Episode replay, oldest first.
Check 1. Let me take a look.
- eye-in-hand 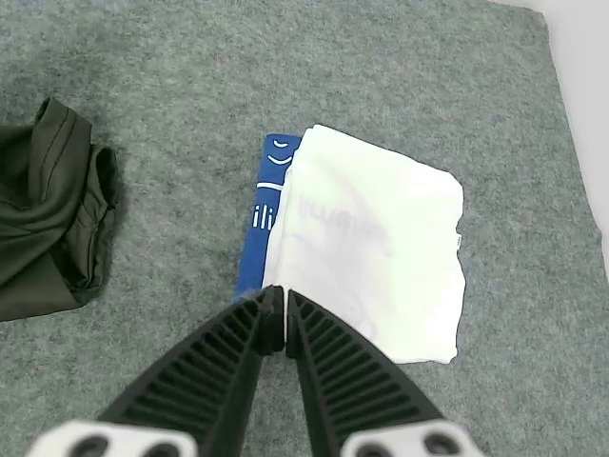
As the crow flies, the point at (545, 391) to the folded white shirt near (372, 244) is 24.0cm.
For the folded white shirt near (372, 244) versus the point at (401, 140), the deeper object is the point at (401, 140).
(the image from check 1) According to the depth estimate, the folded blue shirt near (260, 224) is 33.0cm from the camera.
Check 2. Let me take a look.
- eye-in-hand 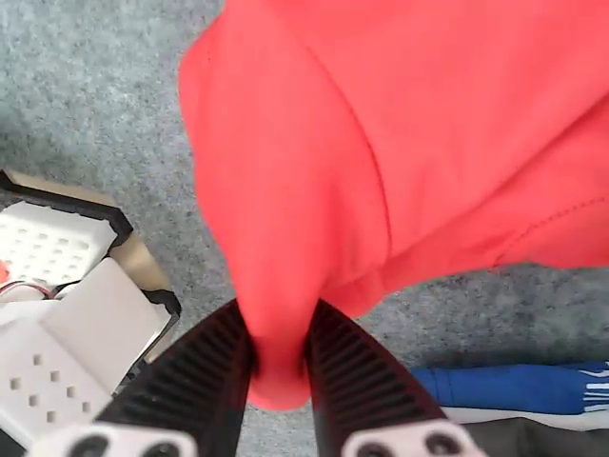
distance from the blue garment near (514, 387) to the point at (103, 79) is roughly 22.0cm
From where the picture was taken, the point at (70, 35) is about 17.1cm away.
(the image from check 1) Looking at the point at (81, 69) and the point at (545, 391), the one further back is the point at (545, 391).
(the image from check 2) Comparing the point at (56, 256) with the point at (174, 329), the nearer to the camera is the point at (56, 256).
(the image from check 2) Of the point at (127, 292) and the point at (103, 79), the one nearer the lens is the point at (103, 79).
